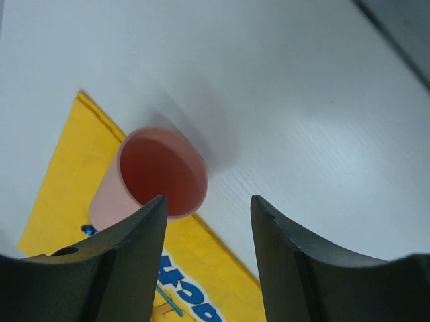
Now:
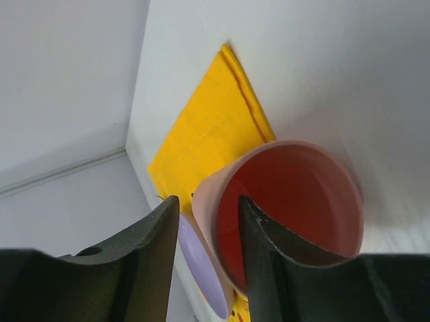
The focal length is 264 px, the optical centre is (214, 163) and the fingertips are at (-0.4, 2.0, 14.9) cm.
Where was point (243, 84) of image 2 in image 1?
[100, 114]
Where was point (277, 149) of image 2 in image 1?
[131, 140]
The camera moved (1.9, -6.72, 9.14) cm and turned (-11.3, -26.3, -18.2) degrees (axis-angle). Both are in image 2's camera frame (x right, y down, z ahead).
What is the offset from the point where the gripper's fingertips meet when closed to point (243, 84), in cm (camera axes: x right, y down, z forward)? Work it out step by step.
In image 1: (100, 114)
Lens distortion: small
Without the rotation = (100, 114) rotated by (11.3, 26.3, 18.2) degrees = (252, 48)
Disparity in y = 48 - 84 = -36 px
Pixels from centre = 48 - 163 = -115 px
Depth = (focal length * move down - pixels from centre * move ahead) / disparity = (264 * (-6.72) - (-115) * 9.14) / (-36) = (-1774.08 - (-1051.1)) / (-36) = -722.98 / (-36) = 20.1 cm
Right of the camera = (x - centre x) * depth / focal length = (243 - 214) * 20.1 / 264 = 2.2 cm
Down from the camera = (y - centre y) * depth / focal length = (84 - 163) * 20.1 / 264 = -6.0 cm
Offset = (right, down, depth) - fingertips = (2.2, -6.0, 20.1) - (-0.4, 2.0, 14.9) = (2.6, -8.0, 5.2) cm
Would the fingertips close on that exact spot? no
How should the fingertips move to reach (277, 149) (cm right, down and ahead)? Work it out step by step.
In image 1: (131, 140)
Lens distortion: small
Without the rotation = (131, 140) rotated by (11.3, 26.3, 18.2) degrees = (273, 81)
Disparity in y = 81 - 149 = -68 px
Pixels from centre = 81 - 163 = -82 px
Depth = (focal length * move down - pixels from centre * move ahead) / disparity = (264 * (-6.72) - (-82) * 9.14) / (-68) = (-1774.08 - (-749.48)) / (-68) = -1024.6 / (-68) = 15.1 cm
Right of the camera = (x - centre x) * depth / focal length = (277 - 214) * 15.1 / 264 = 3.6 cm
Down from the camera = (y - centre y) * depth / focal length = (149 - 163) * 15.1 / 264 = -0.8 cm
Offset = (right, down, depth) - fingertips = (3.6, -0.8, 15.1) - (-0.4, 2.0, 14.9) = (4.0, -2.8, 0.2) cm
Would the fingertips close on that exact spot? no
